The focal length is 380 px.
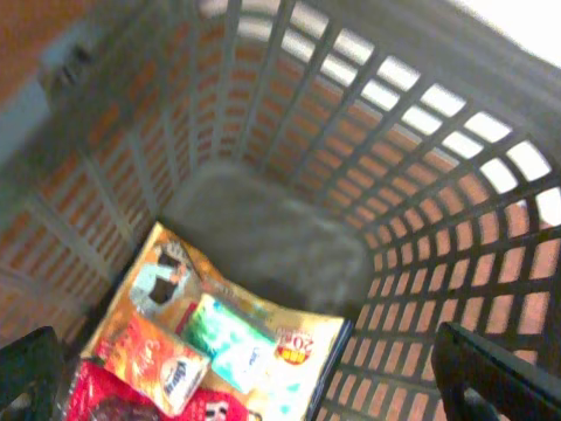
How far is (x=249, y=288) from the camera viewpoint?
393mm

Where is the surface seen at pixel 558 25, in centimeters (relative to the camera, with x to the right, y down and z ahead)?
(25.9, -17.4, 37.5)

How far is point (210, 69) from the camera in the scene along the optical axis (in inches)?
11.20

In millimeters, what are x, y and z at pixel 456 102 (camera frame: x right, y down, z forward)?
(115, -71, 257)

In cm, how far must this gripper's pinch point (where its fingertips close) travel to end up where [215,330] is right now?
23.3

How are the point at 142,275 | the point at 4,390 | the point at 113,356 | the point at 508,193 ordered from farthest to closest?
the point at 142,275 > the point at 113,356 > the point at 508,193 > the point at 4,390

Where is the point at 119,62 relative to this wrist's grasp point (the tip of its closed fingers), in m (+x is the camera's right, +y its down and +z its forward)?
(-0.071, -0.107, 0.087)

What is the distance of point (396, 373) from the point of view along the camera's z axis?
0.303 metres

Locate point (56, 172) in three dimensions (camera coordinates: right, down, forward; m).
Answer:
(-0.110, -0.019, 0.178)

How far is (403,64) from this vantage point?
25.1 centimetres

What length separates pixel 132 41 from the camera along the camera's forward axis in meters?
0.183

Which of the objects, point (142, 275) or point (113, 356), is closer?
point (113, 356)

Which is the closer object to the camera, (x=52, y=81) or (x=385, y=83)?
(x=52, y=81)

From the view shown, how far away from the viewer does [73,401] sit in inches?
11.47

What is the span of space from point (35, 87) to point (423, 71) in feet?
0.723

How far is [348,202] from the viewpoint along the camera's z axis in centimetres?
40.0

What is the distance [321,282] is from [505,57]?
265 mm

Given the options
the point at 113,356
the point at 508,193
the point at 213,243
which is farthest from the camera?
the point at 213,243

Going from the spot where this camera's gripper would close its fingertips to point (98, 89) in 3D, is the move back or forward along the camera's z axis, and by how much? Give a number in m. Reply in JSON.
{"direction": "forward", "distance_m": 0.082}

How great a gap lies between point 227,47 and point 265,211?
0.636 feet

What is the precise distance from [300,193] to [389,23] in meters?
0.218

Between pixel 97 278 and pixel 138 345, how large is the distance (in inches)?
2.54

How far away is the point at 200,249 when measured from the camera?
0.391 metres

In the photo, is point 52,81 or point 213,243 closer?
point 52,81

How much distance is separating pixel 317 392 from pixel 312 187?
198 mm

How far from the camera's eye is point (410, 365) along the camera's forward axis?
11.62 inches

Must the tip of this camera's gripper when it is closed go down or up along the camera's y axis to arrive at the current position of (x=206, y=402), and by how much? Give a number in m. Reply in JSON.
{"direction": "down", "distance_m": 0.123}
